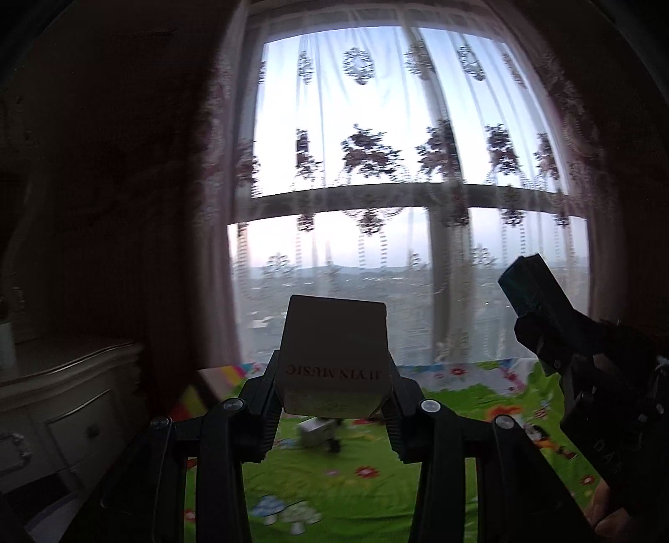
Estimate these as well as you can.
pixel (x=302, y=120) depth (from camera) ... 73.3 centimetres
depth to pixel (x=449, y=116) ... 64.9 centimetres
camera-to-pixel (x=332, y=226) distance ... 74.3 centimetres
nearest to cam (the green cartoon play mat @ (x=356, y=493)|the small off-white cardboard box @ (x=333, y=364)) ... the small off-white cardboard box
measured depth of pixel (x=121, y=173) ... 57.4 centimetres
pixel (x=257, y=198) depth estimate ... 77.8 centimetres
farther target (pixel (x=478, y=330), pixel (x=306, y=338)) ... pixel (x=478, y=330)
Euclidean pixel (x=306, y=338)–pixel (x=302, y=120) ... 86.5 centimetres
